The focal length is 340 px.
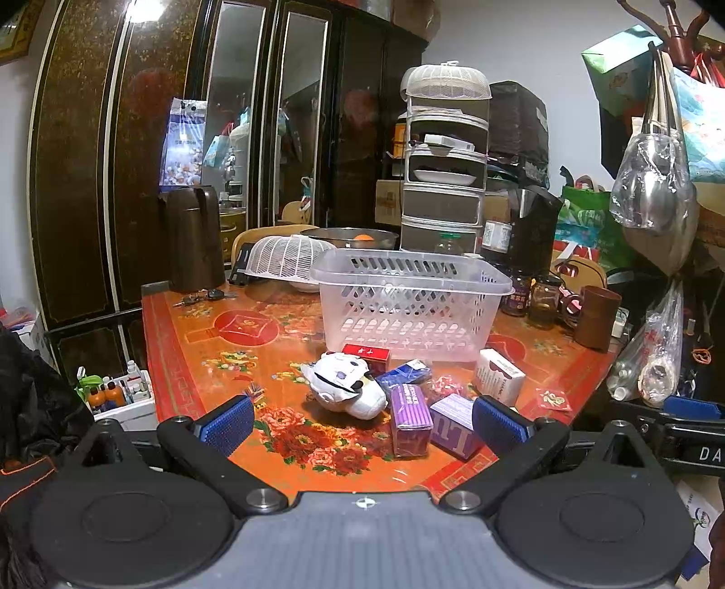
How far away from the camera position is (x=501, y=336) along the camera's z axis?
0.594 meters

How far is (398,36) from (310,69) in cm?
68.9

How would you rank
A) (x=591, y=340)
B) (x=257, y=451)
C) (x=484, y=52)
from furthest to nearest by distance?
(x=484, y=52)
(x=591, y=340)
(x=257, y=451)

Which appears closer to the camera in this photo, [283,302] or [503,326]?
[503,326]

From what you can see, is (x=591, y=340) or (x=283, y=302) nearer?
(x=591, y=340)

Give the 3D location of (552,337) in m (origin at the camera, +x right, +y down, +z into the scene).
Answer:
(0.381, 0.032, 0.600)

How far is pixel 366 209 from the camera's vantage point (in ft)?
5.487

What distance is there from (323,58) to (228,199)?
79.8 centimetres

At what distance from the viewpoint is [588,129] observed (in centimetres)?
106.1

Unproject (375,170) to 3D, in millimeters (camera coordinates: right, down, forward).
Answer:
(68, -787, 1638)

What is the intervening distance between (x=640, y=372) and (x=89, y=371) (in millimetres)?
1800

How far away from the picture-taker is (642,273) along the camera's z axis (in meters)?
0.867

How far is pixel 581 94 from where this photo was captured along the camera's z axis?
102.0cm

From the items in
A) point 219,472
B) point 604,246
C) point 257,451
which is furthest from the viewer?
point 604,246

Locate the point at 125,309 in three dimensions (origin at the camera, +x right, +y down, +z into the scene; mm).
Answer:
(-903, -47, 1056)

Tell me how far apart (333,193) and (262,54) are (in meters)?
0.753

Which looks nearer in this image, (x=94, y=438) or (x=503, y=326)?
(x=94, y=438)

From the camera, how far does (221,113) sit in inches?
41.43

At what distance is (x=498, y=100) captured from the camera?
108.1 cm

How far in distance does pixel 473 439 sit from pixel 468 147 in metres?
0.776

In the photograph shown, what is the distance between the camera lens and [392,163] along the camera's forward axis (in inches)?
63.00

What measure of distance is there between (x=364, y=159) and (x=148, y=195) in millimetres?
1048

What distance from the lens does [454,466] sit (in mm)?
301
